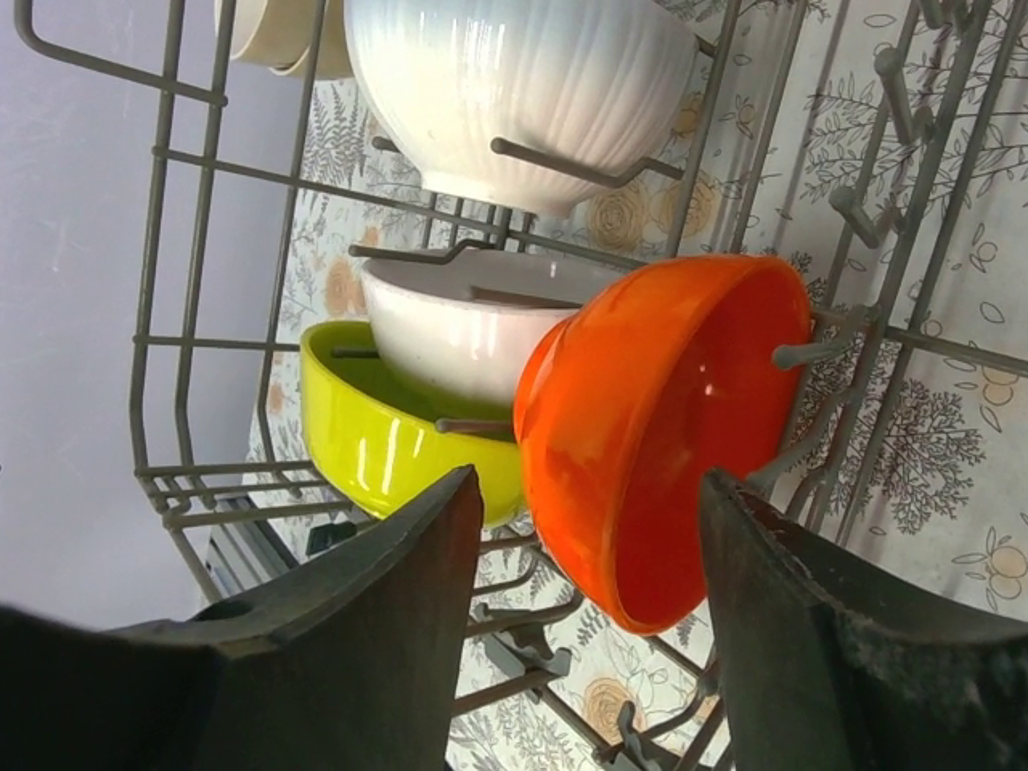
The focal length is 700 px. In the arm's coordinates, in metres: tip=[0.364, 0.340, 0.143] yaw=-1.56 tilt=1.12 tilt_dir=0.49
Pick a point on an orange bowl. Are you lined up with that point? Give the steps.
Orange bowl: at (652, 400)
Where the gripper would land if lowered straight down: (611, 476)
Gap right in the image ≈ 0.008 m
Gap up in the image ≈ 0.017 m
Image right, in the arm's axes = (cos(yaw), sin(yaw)) = (cos(-1.56), sin(-1.56)) = (0.011, -1.000)
Image up, in the arm's axes = (-sin(yaw), cos(yaw)) = (1.000, 0.011)
Move = gap right × image right + gap up × image up = 0.008 × (0.011, -1.000) + 0.017 × (1.000, 0.011) = (0.017, -0.008) m
Goal = tip + move = (0.364, 0.340) + (0.017, -0.008) = (0.381, 0.332) m
Length of the move = √(0.017² + (-0.008)²) = 0.019 m
Lined up (within 0.02 m)? 0.019 < 0.02, so yes
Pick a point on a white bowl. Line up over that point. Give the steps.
White bowl: at (548, 73)
Where the gripper would land if lowered straight down: (611, 476)
Gap right in the image ≈ -0.036 m
Gap up in the image ≈ 0.111 m
Image right, in the arm's axes = (cos(yaw), sin(yaw)) = (cos(-1.56), sin(-1.56)) = (0.011, -1.000)
Image up, in the arm's axes = (-sin(yaw), cos(yaw)) = (1.000, 0.011)
Move = gap right × image right + gap up × image up = -0.036 × (0.011, -1.000) + 0.111 × (1.000, 0.011) = (0.111, 0.037) m
Goal = tip + move = (0.364, 0.340) + (0.111, 0.037) = (0.475, 0.377) m
Length of the move = √(0.111² + 0.037²) = 0.117 m
Lined up before moving (within 0.02 m)? 0.117 ≥ 0.02, so no
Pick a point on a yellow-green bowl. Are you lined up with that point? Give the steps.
Yellow-green bowl: at (378, 448)
Where the gripper would land if lowered straight down: (611, 476)
Gap right in the image ≈ -0.102 m
Gap up in the image ≈ 0.005 m
Image right, in the arm's axes = (cos(yaw), sin(yaw)) = (cos(-1.56), sin(-1.56)) = (0.011, -1.000)
Image up, in the arm's axes = (-sin(yaw), cos(yaw)) = (1.000, 0.011)
Move = gap right × image right + gap up × image up = -0.102 × (0.011, -1.000) + 0.005 × (1.000, 0.011) = (0.004, 0.102) m
Goal = tip + move = (0.364, 0.340) + (0.004, 0.102) = (0.368, 0.442) m
Length of the move = √(0.004² + 0.102²) = 0.102 m
Lined up (within 0.02 m)? 0.102 ≥ 0.02, so no
